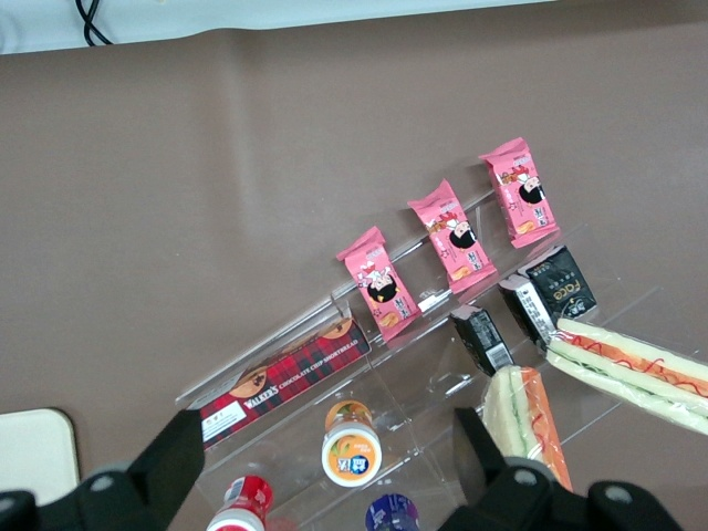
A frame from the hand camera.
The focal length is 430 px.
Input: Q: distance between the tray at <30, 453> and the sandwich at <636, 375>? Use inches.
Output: Just about 27.2 in.
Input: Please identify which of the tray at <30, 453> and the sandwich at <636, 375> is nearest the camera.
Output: It looks like the sandwich is nearer.
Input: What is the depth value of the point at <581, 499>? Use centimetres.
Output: I'd say 9.6 cm.
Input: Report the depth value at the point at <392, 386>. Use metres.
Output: Estimated at 0.554 m.
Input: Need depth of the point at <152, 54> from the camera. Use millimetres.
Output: Approximately 542 mm.
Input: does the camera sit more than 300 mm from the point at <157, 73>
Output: Yes
